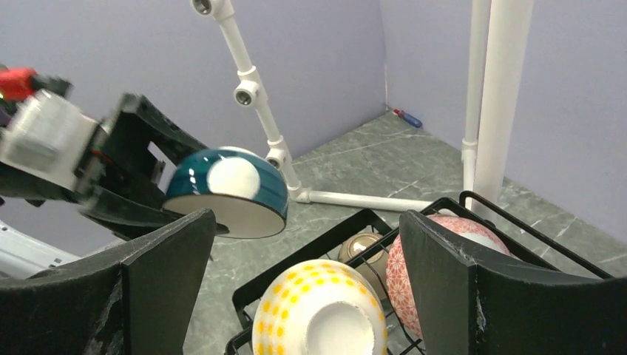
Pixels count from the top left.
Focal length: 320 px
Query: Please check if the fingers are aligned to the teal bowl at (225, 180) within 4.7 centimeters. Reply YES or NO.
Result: NO
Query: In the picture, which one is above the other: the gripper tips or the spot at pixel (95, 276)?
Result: the gripper tips
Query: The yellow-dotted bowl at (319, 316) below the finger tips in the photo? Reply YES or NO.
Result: YES
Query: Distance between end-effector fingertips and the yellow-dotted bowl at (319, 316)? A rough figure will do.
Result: 12 centimeters
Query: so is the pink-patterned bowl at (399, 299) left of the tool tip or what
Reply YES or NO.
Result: NO
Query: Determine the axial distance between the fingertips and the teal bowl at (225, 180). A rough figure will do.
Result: 8 centimeters
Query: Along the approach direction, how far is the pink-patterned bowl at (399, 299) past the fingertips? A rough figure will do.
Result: 1 centimeter
